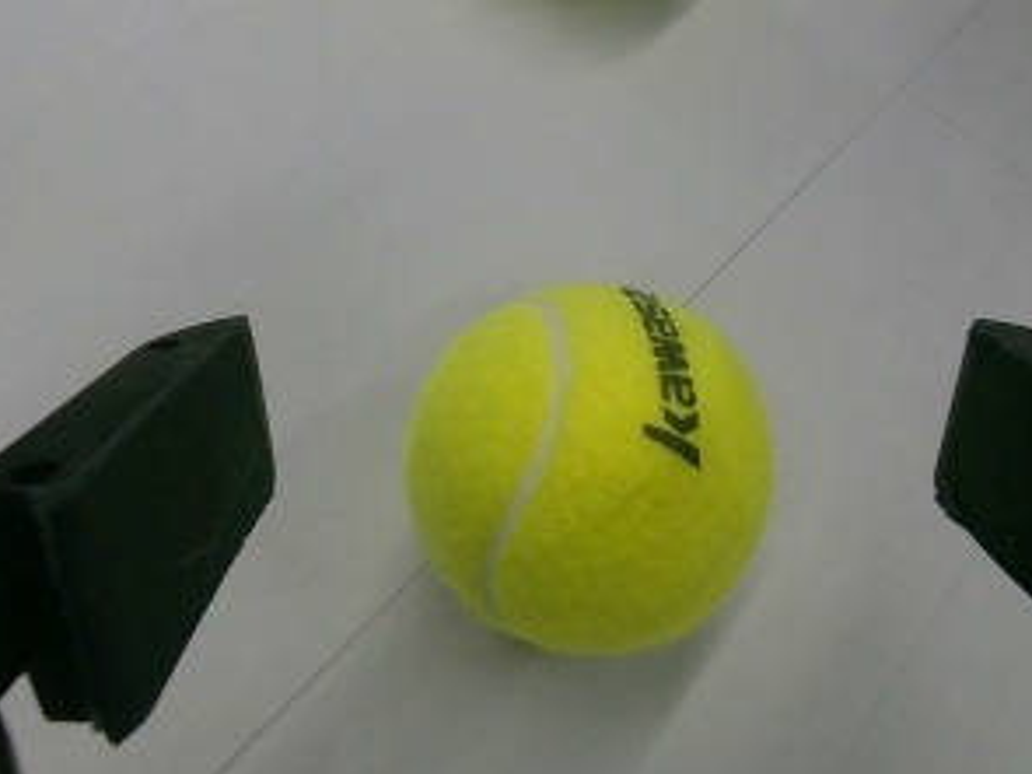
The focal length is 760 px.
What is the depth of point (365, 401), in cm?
17.6
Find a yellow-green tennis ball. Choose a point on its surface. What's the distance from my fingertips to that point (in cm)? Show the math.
Where the fingertips would meet: at (589, 387), depth ≈ 10.8 cm
Yellow-green tennis ball: at (589, 450), depth ≈ 11.1 cm
Forward = object depth - fingertip depth = 11.1 - 10.8 = 0.3 cm
Right of the fingertips ≈ 0.0 cm
Down from the fingertips ≈ 0.9 cm
Straight-line distance = sqrt(forward^2 + right^2 + down^2) = sqrt(0.3^2 + 0.0^2 + 0.9^2) = 0.9 cm
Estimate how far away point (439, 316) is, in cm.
18.7
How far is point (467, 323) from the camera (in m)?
0.187
